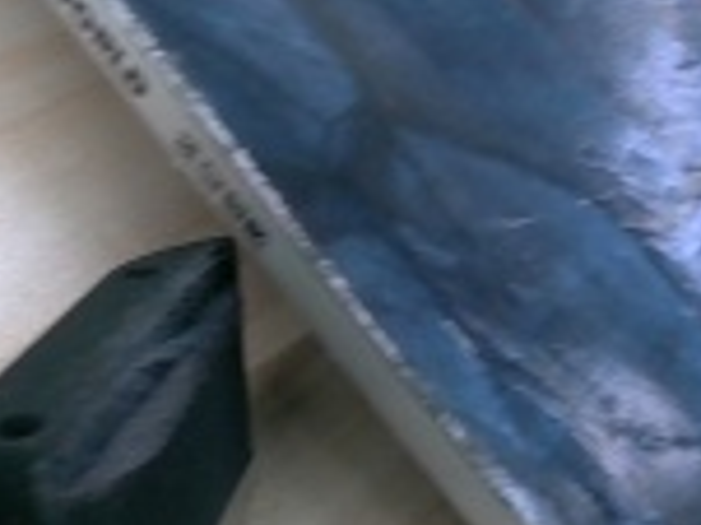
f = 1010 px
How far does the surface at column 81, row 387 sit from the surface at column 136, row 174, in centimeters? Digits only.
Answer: 5.3
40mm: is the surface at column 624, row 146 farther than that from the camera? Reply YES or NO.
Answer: YES
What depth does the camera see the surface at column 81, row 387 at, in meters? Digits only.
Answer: 0.068
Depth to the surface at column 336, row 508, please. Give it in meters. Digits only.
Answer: 0.104
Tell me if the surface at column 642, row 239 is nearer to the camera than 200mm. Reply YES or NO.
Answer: YES
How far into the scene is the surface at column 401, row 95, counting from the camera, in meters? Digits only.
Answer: 0.090
